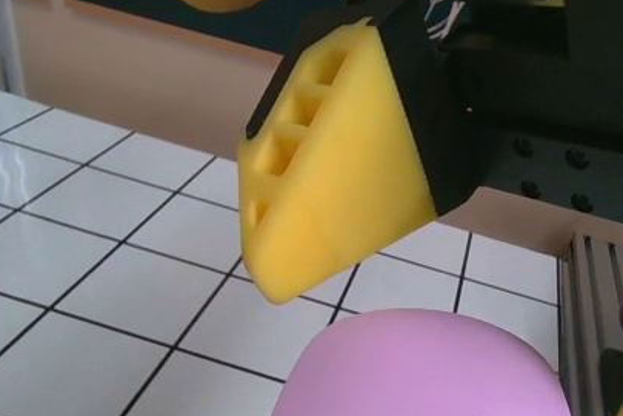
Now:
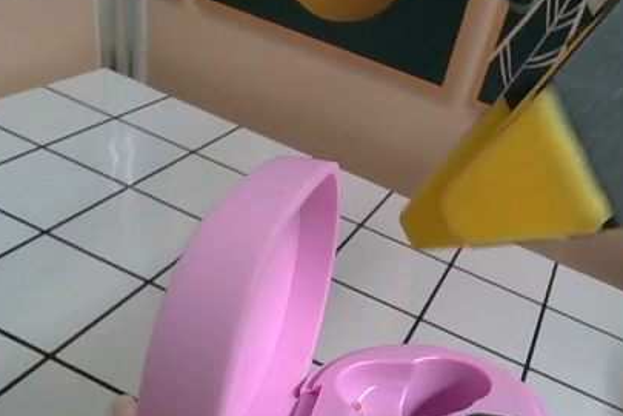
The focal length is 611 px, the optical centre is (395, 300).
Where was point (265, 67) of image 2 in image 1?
[151, 67]
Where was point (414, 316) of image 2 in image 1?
[332, 306]
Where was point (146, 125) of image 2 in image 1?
[30, 142]
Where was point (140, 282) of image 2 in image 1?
[40, 310]
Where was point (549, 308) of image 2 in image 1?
[467, 279]
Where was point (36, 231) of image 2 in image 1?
out of view
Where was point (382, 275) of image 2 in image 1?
hidden
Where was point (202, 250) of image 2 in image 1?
moved
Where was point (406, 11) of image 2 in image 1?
out of view
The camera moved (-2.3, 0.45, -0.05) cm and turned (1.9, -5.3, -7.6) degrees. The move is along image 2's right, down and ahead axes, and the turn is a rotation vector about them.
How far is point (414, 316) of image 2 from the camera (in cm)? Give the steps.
Same point in image 1: (332, 306)
Lens distortion: small
With the camera's turn undone = (332, 306) rotated by (-1.9, 5.3, 7.6) degrees = (387, 322)
Shift in x = 387 − 414 = -27 px
Pixels from centre = 387 − 395 = -8 px
Depth = (focal length × move right − pixels from centre × move ahead) ÷ shift = (611 × (-2.3) − (-8) × (-0.05)) ÷ (-27) = (-1405.3 − 0.4) ÷ (-27) = -1405.7 ÷ (-27) = 52.1 cm
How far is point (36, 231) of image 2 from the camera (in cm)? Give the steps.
Same point in image 1: out of view, so can't triangulate
Depth ≈ 48.8 cm
